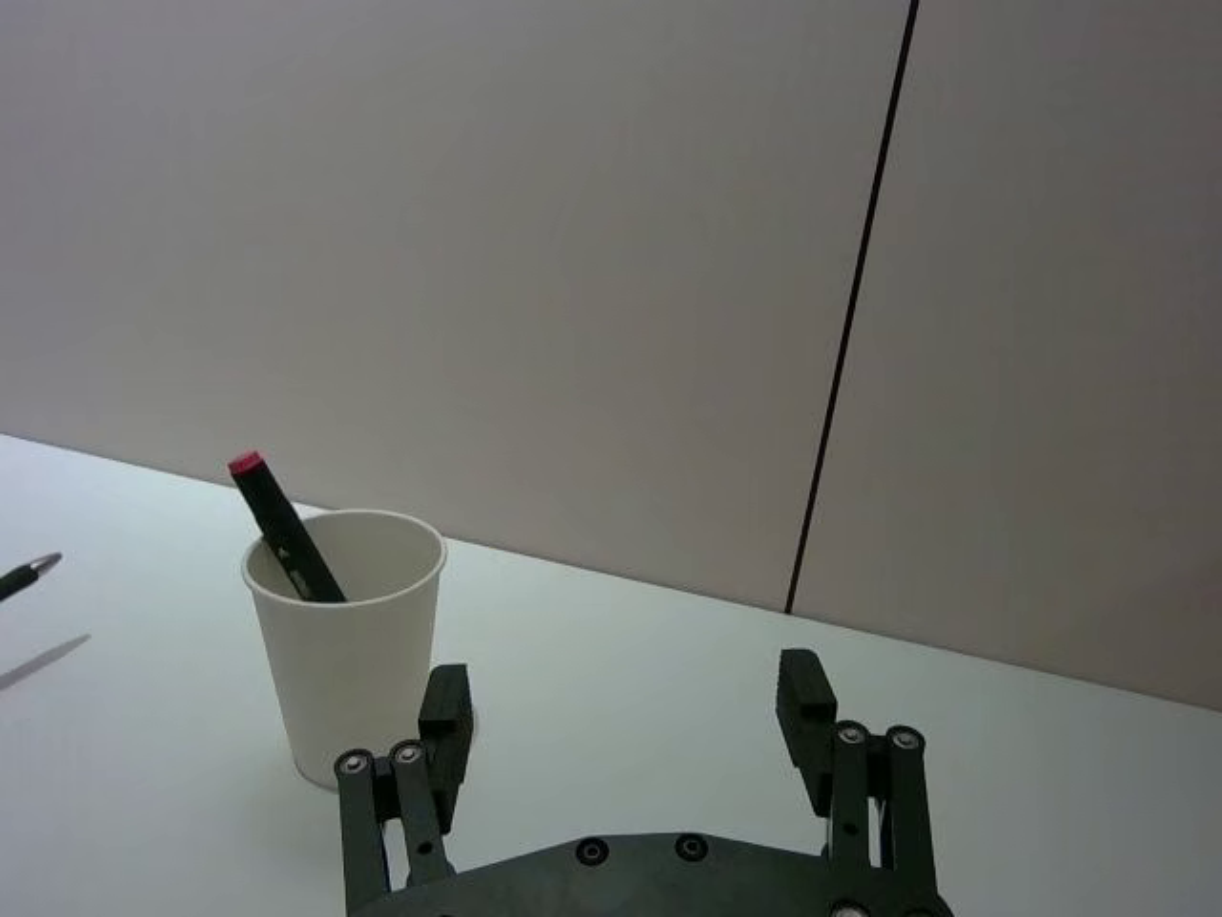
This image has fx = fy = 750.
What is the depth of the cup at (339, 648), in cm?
31.4
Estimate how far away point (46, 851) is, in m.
0.316
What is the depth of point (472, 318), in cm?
51.6
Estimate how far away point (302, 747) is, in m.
0.341
